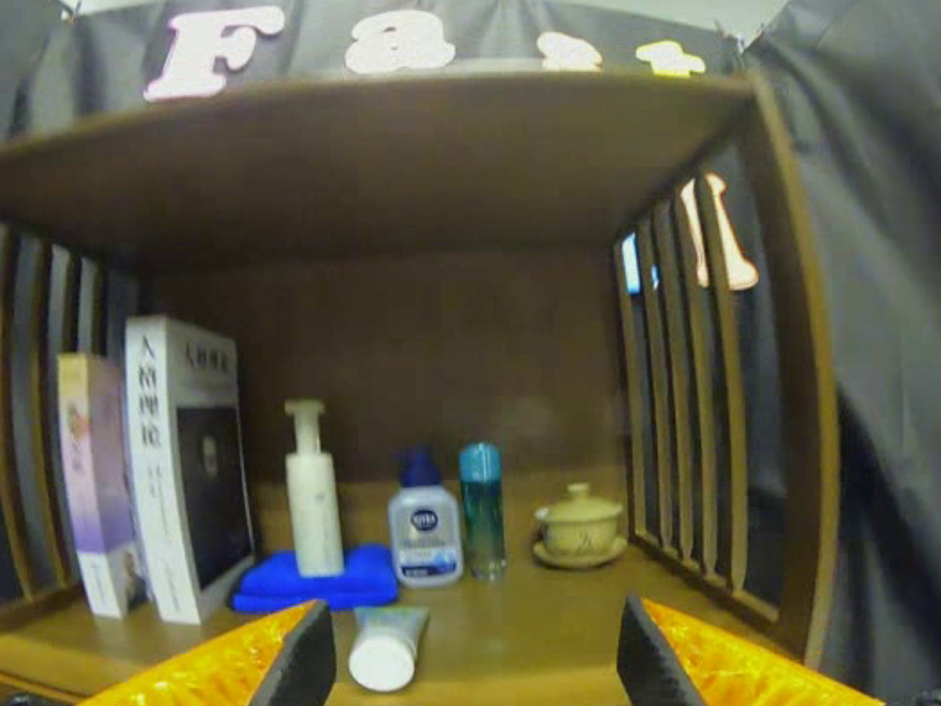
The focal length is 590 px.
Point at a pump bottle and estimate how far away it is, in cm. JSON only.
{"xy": [310, 486], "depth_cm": 49.2}
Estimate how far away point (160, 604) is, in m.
0.38
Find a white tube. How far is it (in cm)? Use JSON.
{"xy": [388, 647], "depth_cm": 30.4}
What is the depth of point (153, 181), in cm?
35.5
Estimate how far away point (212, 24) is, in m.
1.05
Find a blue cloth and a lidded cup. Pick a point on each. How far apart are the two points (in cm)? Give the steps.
Blue cloth: at (289, 588), depth ≈ 43.0 cm
Lidded cup: at (578, 527), depth ≈ 50.5 cm
Gap in the image plane ≈ 24.5 cm
Depth gap = 50.5 - 43.0 = 7.5 cm
Straight-line distance = √(gap in the image plane² + depth gap²) = √(24.5² + 7.5²) = 25.6 cm
